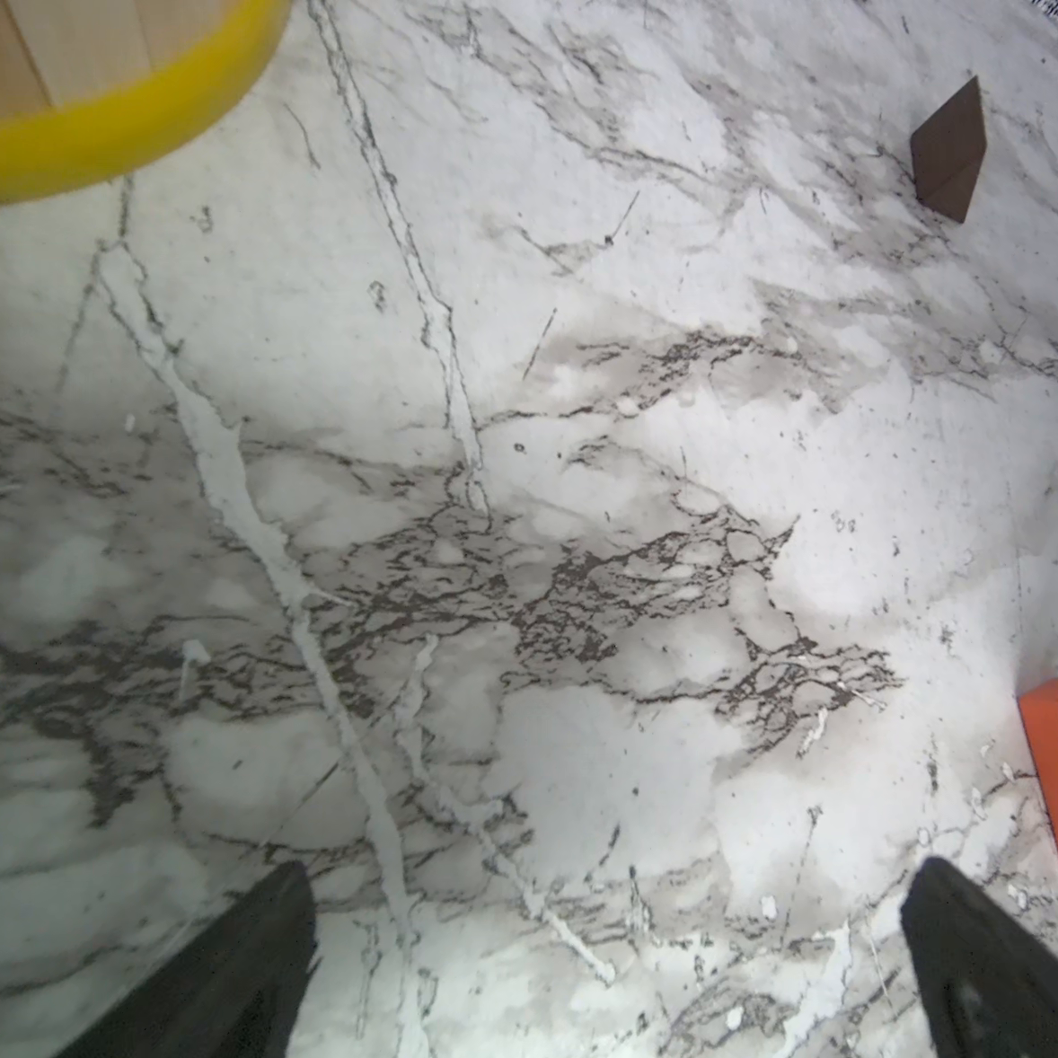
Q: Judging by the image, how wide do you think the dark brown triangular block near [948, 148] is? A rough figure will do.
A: ~1 inch
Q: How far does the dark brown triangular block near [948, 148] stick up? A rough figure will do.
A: ~1 inch
